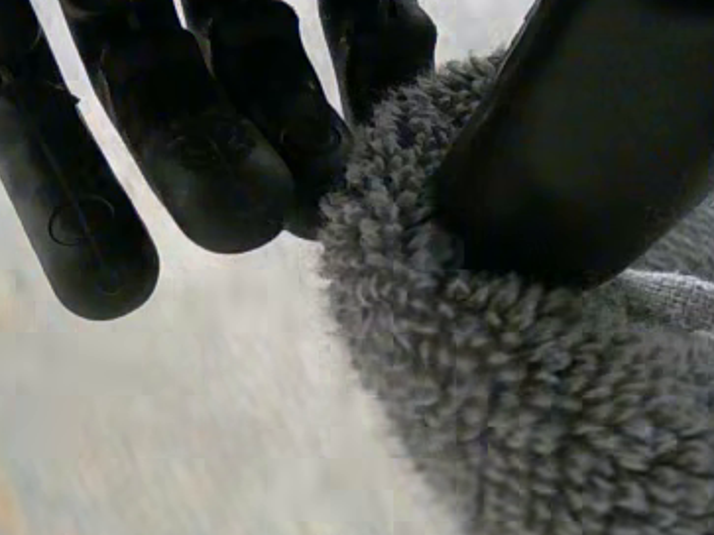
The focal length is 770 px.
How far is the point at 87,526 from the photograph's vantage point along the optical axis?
52.5 cm

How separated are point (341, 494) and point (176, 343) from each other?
0.550 feet

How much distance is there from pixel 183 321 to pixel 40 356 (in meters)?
0.109

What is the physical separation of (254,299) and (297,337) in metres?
0.045

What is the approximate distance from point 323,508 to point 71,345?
0.224m

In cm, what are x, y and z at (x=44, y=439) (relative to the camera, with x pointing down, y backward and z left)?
(12.5, -54.4, 22.6)

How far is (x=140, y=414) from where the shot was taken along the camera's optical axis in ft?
1.830

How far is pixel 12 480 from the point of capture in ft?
1.744

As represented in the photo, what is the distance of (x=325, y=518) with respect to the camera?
542 mm

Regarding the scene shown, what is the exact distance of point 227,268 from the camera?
60.6 centimetres

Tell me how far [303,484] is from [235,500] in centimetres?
5.0

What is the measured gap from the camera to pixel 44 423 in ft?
1.798

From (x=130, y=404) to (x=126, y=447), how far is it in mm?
32

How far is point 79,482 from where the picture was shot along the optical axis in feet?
1.756

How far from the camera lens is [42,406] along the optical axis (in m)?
0.553

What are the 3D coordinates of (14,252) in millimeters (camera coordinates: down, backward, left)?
(-11, -594, 267)

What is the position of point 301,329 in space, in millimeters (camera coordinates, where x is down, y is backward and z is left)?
(48, -593, 43)

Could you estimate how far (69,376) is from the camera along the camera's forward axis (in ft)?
1.846
